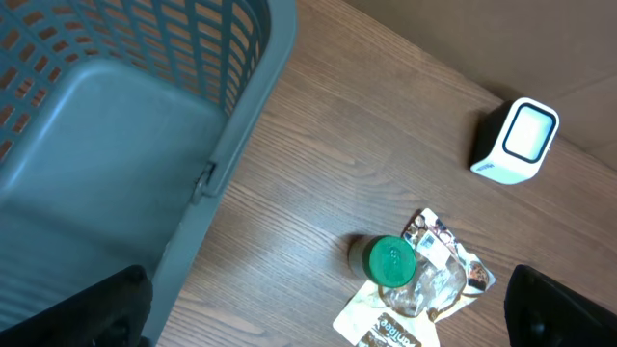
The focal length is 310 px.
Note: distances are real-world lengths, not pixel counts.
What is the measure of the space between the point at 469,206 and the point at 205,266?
437 millimetres

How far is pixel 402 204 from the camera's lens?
509mm

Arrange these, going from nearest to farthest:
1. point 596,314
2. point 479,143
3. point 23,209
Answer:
point 596,314 < point 23,209 < point 479,143

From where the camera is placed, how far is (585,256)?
22.22 inches

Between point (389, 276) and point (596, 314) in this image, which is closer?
point (596, 314)

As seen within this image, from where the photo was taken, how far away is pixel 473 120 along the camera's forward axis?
56.7 centimetres

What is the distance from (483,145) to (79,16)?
599mm

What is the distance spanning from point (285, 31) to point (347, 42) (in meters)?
0.359

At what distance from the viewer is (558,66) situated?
1.598 ft

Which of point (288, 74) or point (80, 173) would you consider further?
point (288, 74)

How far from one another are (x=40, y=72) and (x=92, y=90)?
0.056 m

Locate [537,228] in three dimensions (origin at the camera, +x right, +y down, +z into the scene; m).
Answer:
(0.407, 0.097, 0.554)

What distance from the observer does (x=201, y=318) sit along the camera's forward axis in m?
0.421

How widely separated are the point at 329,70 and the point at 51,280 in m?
0.484

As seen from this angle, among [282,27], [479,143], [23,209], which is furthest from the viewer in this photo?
[479,143]

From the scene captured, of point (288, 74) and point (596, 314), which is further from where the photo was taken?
point (288, 74)

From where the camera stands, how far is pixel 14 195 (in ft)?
1.275

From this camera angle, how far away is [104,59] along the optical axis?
16.88 inches

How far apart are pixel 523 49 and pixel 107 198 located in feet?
2.148

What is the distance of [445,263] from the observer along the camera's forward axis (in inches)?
18.65

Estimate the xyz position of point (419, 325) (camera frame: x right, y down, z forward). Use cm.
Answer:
(16.7, 22.9, 47.3)

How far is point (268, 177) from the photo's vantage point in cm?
47.3

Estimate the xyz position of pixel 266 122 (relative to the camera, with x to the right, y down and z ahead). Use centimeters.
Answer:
(-6.7, -8.0, 48.8)
